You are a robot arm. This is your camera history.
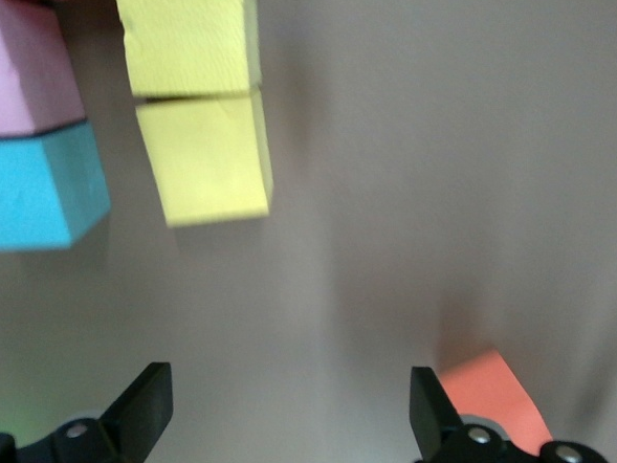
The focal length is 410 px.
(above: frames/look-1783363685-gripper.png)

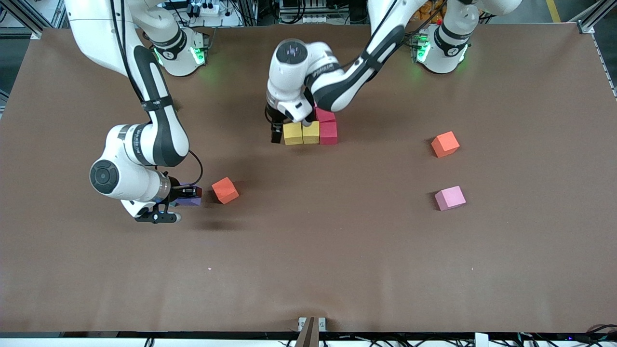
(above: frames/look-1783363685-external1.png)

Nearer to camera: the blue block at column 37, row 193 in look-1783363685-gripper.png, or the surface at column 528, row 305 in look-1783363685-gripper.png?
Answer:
The blue block at column 37, row 193 in look-1783363685-gripper.png
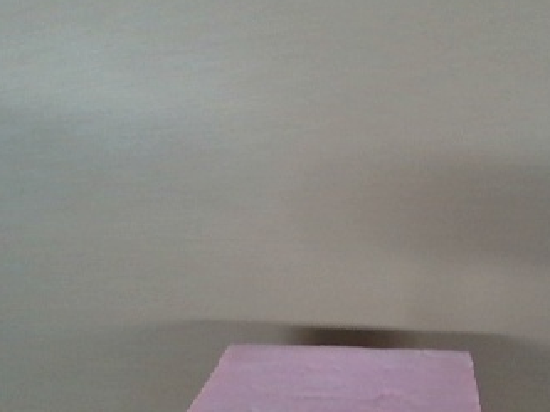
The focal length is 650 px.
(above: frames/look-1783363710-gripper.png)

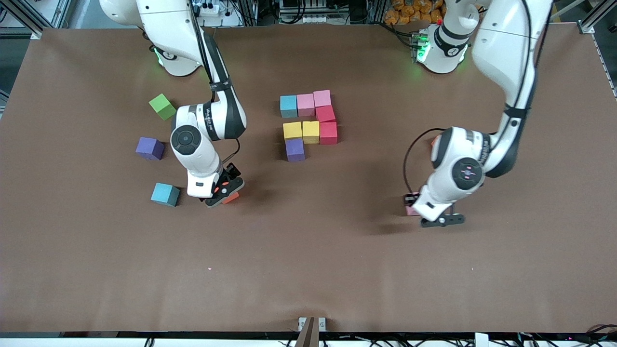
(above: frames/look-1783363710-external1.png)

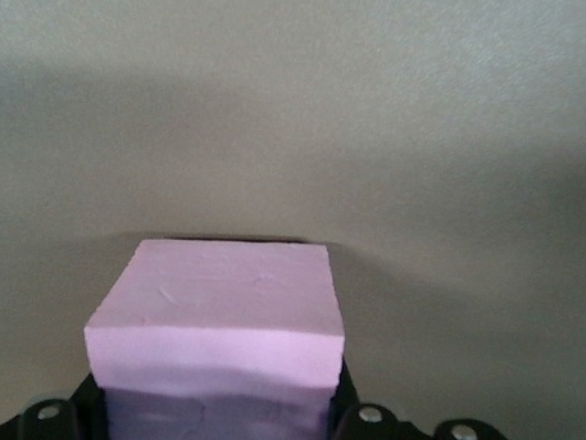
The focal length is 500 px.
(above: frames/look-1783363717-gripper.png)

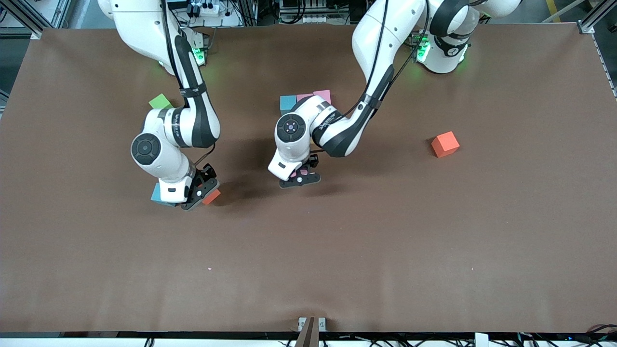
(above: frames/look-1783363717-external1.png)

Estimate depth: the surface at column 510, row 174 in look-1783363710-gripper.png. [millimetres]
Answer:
190 mm
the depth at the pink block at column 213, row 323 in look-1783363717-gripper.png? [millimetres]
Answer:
121 mm
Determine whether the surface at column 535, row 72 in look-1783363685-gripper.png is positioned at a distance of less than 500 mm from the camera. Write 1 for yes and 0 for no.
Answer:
1
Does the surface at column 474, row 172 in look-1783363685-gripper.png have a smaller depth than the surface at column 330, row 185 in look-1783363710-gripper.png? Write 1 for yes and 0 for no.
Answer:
0
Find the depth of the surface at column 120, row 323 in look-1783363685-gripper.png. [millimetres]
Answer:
322 mm
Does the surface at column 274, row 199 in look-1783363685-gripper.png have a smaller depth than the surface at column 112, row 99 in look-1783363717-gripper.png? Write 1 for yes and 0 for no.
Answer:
0
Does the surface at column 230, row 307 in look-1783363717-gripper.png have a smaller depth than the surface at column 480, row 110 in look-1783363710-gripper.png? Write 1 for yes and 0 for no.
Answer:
1
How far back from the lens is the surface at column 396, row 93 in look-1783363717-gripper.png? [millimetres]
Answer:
172 mm
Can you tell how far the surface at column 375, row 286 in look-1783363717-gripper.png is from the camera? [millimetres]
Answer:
191 mm
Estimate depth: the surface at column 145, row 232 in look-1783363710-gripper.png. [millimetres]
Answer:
212 mm
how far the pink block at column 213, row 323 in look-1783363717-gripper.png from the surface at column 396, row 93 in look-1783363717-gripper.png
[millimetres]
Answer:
102 mm
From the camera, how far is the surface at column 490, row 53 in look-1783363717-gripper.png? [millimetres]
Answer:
171 mm
